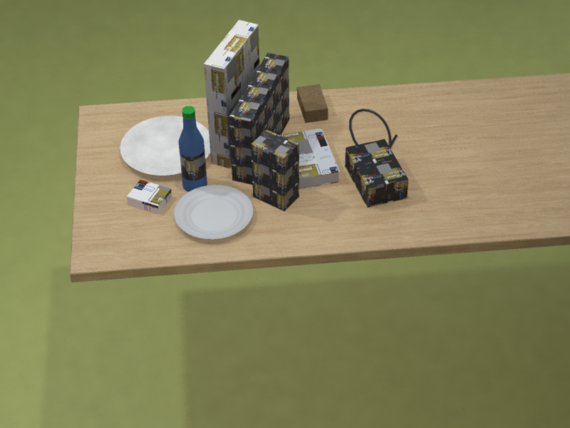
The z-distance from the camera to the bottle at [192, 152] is 2.77 m.
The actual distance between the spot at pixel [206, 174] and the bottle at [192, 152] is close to 0.10 m.
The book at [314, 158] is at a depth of 2.89 m.
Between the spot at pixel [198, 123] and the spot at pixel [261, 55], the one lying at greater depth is the spot at pixel [261, 55].
